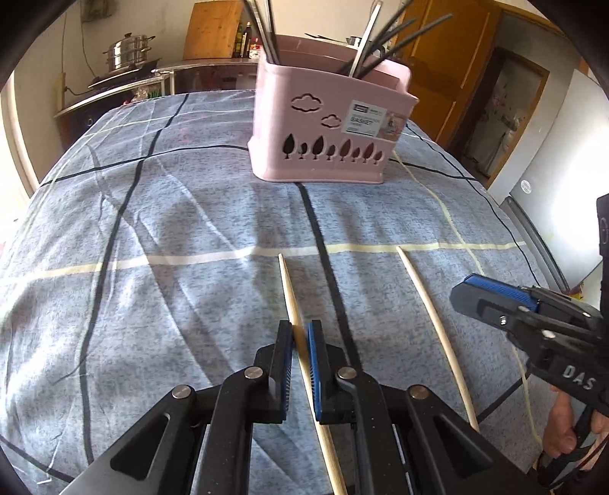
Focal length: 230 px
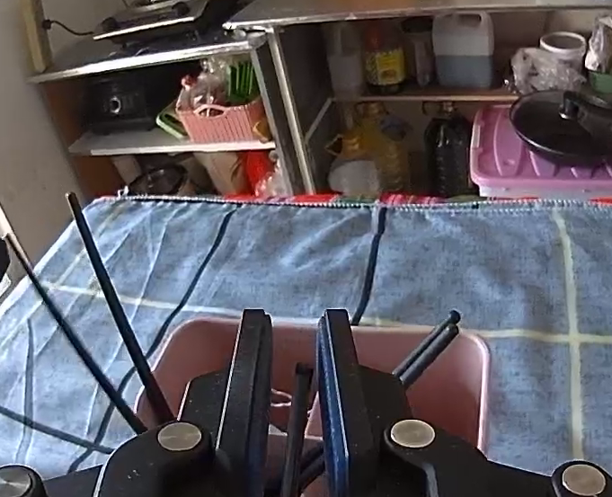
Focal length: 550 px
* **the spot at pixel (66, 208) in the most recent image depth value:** 159 cm
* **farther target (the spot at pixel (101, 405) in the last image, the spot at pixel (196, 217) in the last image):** the spot at pixel (196, 217) in the last image
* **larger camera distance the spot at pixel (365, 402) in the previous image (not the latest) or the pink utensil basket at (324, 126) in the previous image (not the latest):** the pink utensil basket at (324, 126) in the previous image (not the latest)
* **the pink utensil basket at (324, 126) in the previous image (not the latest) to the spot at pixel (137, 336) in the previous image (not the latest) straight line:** 21 cm
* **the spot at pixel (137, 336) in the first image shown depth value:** 10 cm
